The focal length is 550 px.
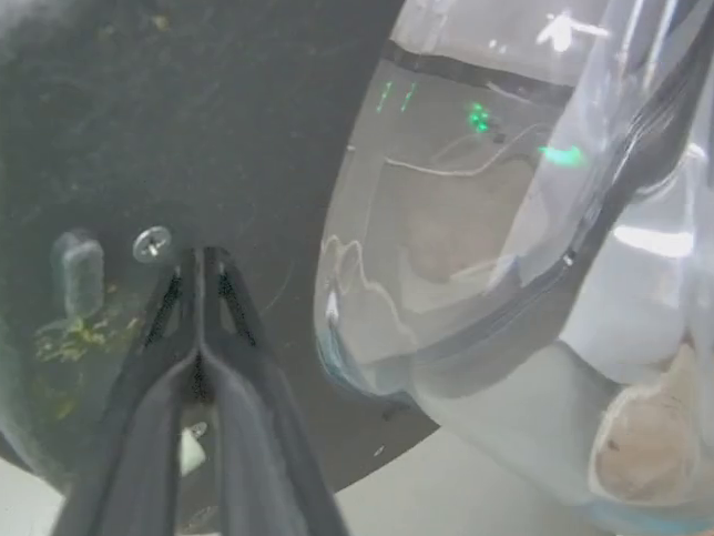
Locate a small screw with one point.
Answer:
[152, 243]

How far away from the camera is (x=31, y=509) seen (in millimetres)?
535

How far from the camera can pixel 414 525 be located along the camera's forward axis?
58.2 cm

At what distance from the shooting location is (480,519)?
592 mm

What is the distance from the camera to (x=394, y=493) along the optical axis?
0.600 m
